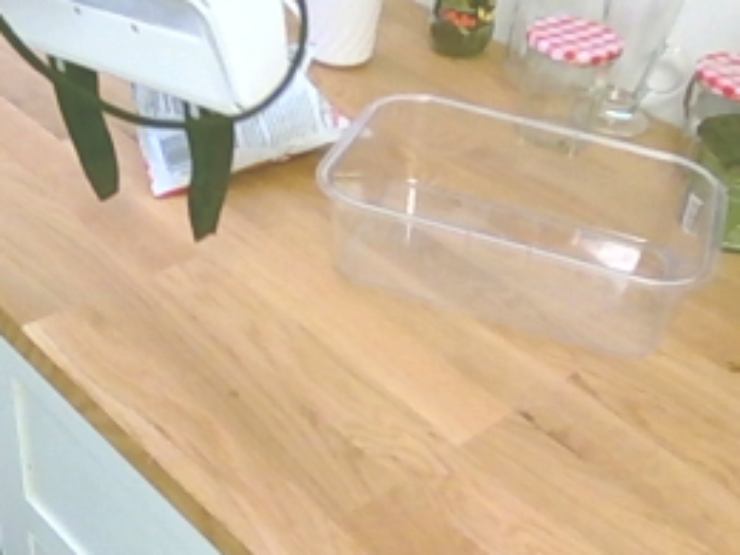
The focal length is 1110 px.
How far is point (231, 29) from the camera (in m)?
0.554
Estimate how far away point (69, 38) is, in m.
0.638
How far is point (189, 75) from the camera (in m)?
0.592
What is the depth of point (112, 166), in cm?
71.0
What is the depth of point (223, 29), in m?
0.554
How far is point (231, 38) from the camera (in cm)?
55.6
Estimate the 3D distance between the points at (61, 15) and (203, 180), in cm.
12.3
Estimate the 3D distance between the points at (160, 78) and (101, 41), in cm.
4.5
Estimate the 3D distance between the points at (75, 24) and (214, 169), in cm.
11.2
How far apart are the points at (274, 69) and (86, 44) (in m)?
0.122
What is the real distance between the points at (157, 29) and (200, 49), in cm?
3.0
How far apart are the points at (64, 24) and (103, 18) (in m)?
0.036
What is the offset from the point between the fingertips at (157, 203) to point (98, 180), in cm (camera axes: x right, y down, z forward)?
-3.9, -1.5, 0.7
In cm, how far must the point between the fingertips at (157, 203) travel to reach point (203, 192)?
6.1
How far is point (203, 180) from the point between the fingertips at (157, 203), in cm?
6.7
